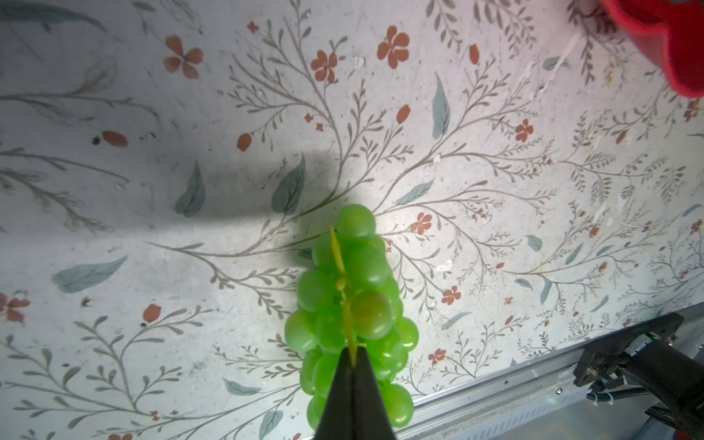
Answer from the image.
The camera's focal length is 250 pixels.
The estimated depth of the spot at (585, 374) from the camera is 0.33 m.
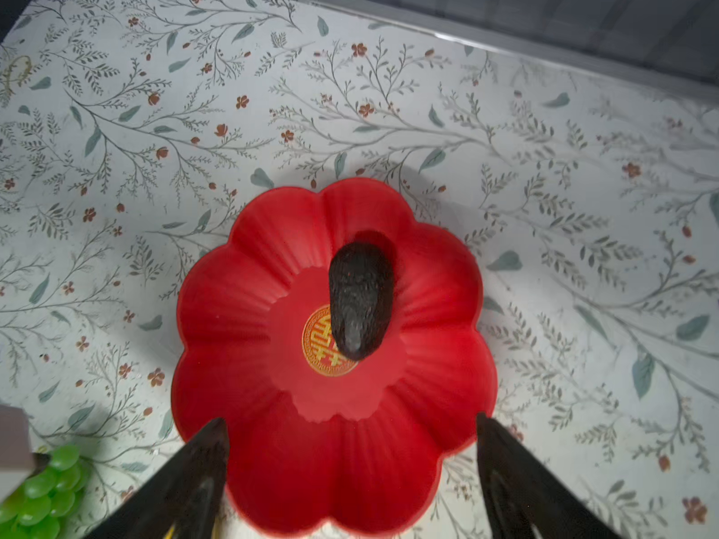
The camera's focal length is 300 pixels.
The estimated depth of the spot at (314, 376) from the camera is 0.27 m.
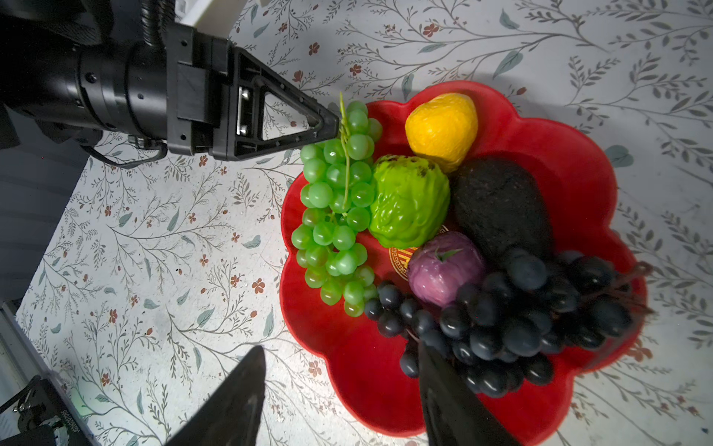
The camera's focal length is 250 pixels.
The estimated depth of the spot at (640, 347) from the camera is 0.17 m.
